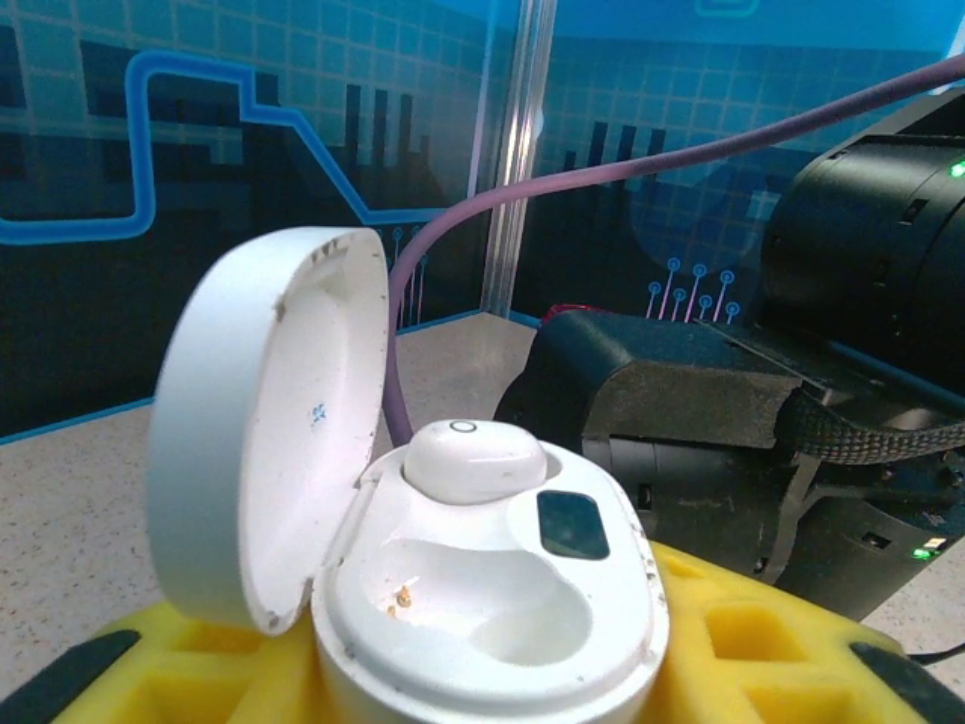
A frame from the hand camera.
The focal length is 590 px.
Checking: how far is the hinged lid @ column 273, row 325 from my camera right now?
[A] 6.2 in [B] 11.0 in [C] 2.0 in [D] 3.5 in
C
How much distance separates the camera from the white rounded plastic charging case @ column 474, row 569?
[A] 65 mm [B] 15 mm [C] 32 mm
A
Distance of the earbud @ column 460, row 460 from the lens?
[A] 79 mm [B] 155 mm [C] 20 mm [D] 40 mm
A
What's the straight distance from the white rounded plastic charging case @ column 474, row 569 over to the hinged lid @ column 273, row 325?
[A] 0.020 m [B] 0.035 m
B
